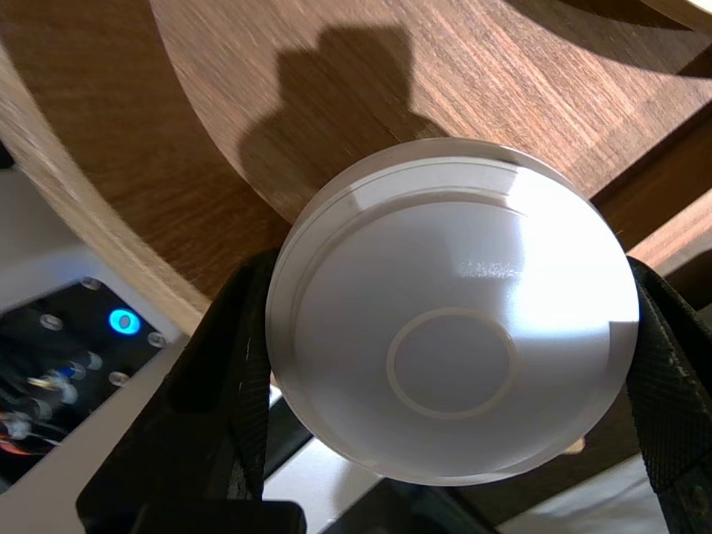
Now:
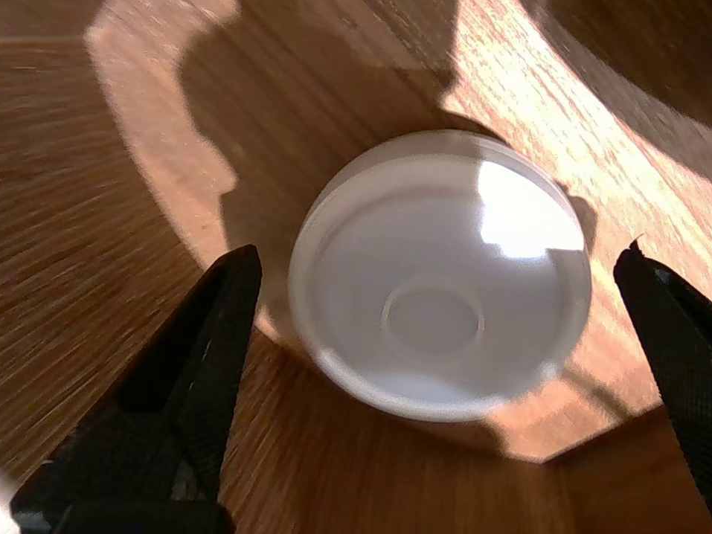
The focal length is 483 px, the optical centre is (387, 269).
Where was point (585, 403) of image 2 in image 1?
hidden
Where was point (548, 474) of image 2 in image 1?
hidden
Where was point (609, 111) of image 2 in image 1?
out of view
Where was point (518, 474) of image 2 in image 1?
hidden
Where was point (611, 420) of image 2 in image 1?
hidden
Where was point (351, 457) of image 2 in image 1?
hidden
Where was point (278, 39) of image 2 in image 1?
out of view
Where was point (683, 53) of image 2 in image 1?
out of view
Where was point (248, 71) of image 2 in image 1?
out of view
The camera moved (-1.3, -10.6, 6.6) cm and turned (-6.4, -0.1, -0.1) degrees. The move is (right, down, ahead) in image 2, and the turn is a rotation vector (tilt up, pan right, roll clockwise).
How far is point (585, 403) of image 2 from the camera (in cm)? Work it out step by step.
Match in image 1: hidden, so can't triangulate
Depth ≈ 20.1 cm
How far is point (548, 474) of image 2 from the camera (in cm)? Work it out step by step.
Match in image 1: hidden, so can't triangulate
Depth ≈ 21.5 cm
